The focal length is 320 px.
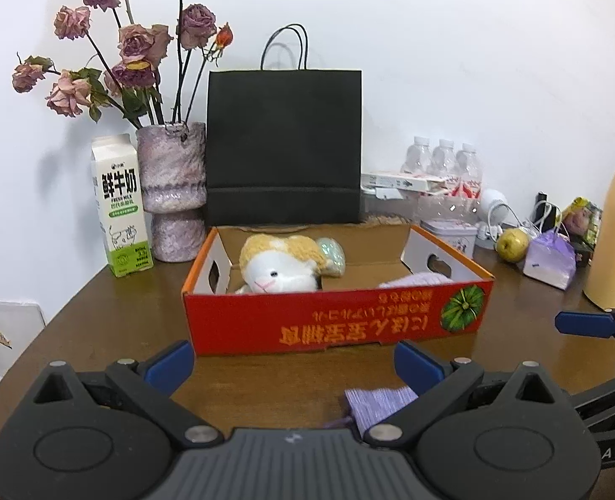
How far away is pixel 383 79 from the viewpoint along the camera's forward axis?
56.2 centimetres

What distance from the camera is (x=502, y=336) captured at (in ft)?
1.043

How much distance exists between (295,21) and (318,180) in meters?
0.342

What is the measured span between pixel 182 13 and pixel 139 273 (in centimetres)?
41.7

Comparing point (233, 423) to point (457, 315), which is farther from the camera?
point (457, 315)

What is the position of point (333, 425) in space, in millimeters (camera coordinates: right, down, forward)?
(21, 132, 211)

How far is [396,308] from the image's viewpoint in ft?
0.966

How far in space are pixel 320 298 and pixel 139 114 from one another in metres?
0.413

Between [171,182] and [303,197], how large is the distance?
0.216 m

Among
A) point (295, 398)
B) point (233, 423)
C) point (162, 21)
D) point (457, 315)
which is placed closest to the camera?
point (233, 423)

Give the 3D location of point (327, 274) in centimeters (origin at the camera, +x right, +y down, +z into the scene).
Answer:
(2.9, 3.6, 46.1)

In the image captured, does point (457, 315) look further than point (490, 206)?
No

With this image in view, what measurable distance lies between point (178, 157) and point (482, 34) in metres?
0.733

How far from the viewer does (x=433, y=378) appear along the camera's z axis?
0.323ft

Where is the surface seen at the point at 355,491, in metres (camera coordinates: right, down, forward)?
(0.009, 0.041, 0.041)

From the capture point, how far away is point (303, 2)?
0.489 m

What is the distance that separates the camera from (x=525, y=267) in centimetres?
48.1

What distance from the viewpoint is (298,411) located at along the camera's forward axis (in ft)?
0.748

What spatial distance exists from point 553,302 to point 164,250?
66.4 centimetres

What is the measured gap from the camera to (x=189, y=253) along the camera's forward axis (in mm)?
522

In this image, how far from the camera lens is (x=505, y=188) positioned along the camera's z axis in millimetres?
668

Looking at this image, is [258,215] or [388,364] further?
[258,215]

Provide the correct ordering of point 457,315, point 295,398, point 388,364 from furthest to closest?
point 457,315 > point 388,364 > point 295,398
